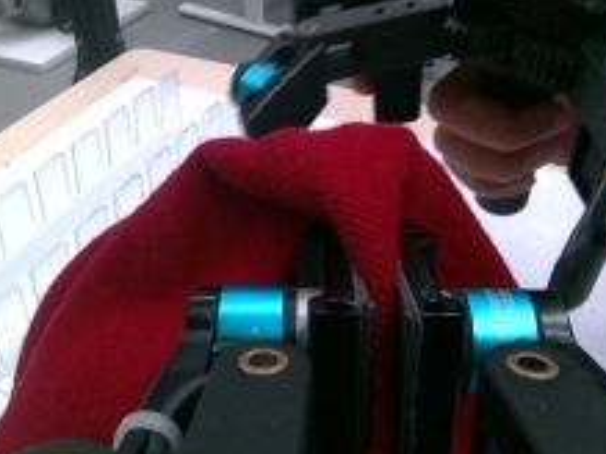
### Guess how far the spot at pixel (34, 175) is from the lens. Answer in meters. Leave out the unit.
0.404

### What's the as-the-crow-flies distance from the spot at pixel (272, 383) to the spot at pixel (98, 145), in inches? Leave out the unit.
16.8

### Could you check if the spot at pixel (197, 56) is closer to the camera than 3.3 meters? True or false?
True

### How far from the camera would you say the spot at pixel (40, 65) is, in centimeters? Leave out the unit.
212.7

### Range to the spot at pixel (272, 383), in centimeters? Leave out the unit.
6.4

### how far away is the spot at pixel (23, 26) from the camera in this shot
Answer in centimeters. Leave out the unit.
235.2

